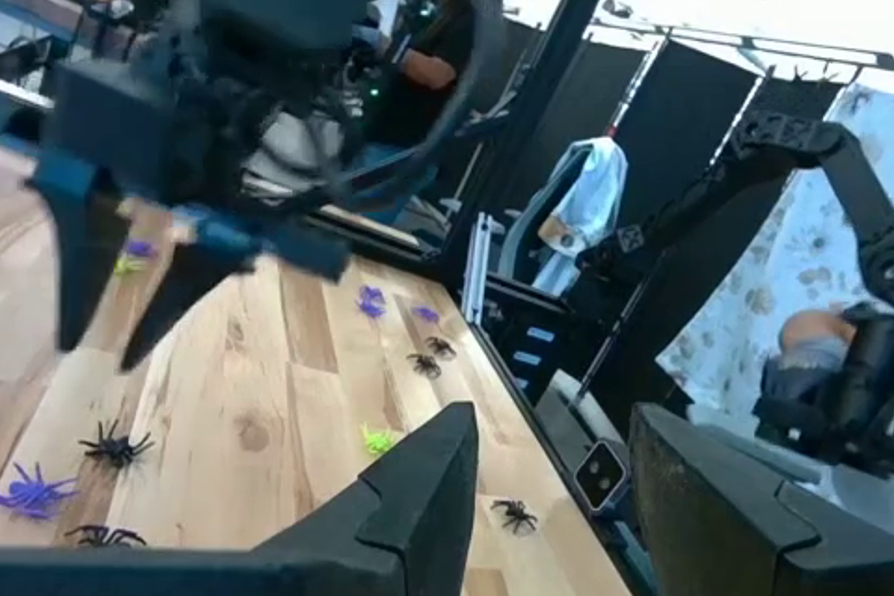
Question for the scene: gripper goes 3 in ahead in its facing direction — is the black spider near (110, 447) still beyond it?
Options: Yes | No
Yes
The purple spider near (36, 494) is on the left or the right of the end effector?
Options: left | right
left
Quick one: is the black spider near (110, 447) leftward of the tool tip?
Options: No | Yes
Yes
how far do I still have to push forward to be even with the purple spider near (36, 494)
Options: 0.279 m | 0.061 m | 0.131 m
0.131 m
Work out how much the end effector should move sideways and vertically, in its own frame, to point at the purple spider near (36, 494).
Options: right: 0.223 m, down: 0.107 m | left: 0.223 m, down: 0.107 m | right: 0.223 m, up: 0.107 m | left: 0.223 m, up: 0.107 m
left: 0.223 m, down: 0.107 m
